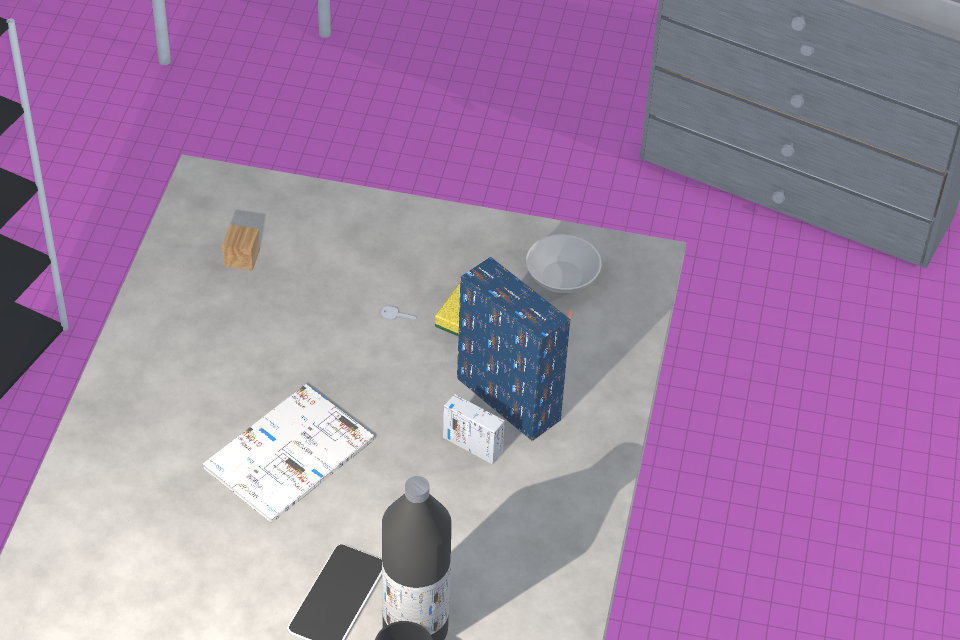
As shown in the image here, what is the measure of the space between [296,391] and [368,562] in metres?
0.321

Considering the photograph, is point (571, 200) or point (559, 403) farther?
point (571, 200)

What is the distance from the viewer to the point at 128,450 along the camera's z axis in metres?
2.961

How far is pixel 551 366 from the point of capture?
2.898m

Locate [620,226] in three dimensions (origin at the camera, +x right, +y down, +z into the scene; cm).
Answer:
(30.3, -20.2, 448.0)

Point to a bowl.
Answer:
(563, 263)

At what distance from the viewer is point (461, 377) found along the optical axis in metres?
3.056

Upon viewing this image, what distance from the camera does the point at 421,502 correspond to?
8.362 feet

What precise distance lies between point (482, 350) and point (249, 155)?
1.754 m

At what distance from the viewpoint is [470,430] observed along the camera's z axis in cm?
294.0

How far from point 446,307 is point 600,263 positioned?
0.825ft

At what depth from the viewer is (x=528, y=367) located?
9.485 ft

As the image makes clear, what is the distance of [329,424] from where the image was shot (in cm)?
299.0

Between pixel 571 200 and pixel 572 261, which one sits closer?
pixel 572 261

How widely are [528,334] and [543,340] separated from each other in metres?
0.024

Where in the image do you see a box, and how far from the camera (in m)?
[512,348], 2.897 m

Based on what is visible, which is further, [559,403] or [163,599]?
[559,403]

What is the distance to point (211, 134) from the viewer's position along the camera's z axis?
4.633 metres

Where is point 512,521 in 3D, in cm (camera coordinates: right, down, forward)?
(4.5, 28.1, 289.8)
